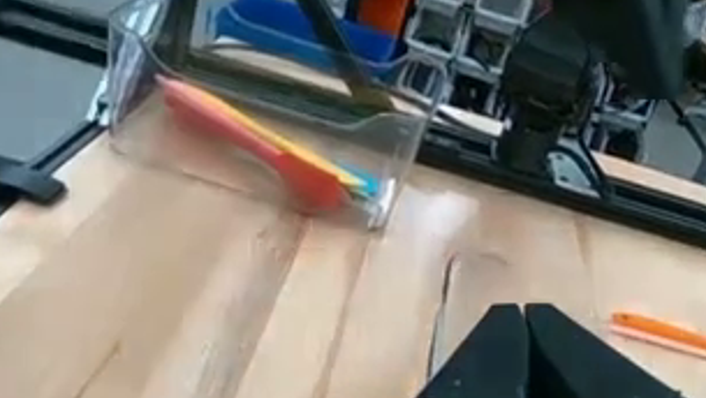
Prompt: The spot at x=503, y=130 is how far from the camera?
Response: 29.3 inches

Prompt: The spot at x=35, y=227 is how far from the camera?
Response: 19.9 inches

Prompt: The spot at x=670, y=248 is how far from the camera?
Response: 27.9 inches

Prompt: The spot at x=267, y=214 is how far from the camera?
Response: 23.1 inches

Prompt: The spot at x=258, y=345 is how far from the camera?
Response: 17.8 inches

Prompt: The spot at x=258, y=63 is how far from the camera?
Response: 29.8 inches

